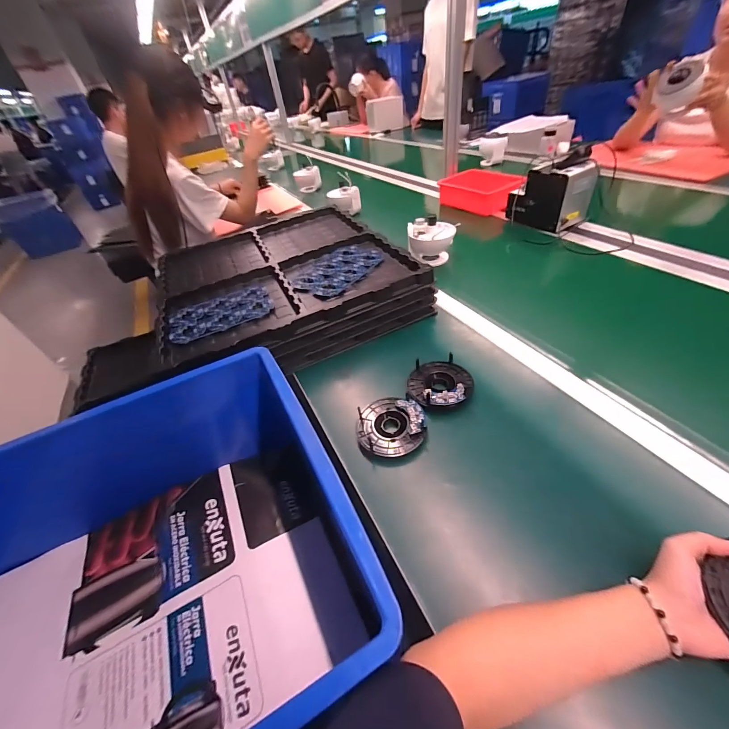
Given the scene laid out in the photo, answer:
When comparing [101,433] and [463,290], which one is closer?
[101,433]

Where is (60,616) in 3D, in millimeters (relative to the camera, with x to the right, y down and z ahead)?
(-420, 347, 444)

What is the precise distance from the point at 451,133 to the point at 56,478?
141.6cm

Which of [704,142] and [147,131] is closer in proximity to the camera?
[147,131]

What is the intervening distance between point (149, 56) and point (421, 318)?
115.4 centimetres

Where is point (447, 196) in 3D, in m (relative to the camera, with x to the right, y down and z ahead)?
(0.293, -0.595, 1.139)

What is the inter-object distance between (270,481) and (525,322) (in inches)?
35.55

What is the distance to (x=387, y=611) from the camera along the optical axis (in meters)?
0.242

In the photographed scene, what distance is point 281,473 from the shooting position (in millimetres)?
576

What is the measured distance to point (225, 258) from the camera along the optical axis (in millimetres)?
899

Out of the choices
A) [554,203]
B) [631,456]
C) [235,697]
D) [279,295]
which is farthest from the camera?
[554,203]

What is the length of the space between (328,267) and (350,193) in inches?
22.98

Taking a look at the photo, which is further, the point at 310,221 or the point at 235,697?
the point at 310,221

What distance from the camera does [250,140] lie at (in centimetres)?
117.3

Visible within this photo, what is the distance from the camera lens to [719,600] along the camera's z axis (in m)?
0.274

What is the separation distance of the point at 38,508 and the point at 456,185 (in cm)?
131.8

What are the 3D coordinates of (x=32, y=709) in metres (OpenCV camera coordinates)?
(-0.395, 0.411, 0.384)

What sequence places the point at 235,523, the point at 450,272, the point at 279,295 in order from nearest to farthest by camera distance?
1. the point at 235,523
2. the point at 279,295
3. the point at 450,272

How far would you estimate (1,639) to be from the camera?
0.432 m

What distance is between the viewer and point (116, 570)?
0.478 meters

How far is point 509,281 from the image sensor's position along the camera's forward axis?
3.330 ft

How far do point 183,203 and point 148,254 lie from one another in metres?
0.250

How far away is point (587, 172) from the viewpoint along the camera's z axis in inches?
31.46
